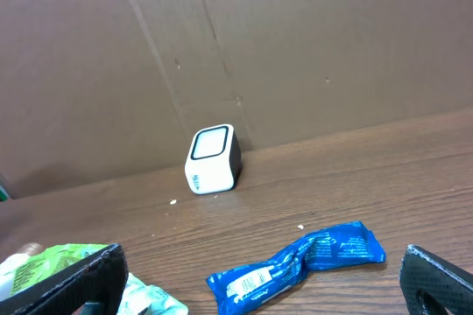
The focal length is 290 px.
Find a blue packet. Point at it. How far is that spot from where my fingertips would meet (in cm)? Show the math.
Where the fingertips would meet: at (261, 260), depth ≈ 9.5 cm
Blue packet: at (339, 246), depth ≈ 29.9 cm
Forward = object depth - fingertip depth = 29.9 - 9.5 = 20.4 cm
Right of the fingertips ≈ 8.2 cm
Down from the fingertips ≈ 6.0 cm
Straight-line distance = sqrt(forward^2 + right^2 + down^2) = sqrt(20.4^2 + 8.2^2 + 6.0^2) = 22.8 cm
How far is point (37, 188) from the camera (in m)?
0.843
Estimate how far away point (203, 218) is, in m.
0.469
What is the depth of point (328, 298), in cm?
27.8
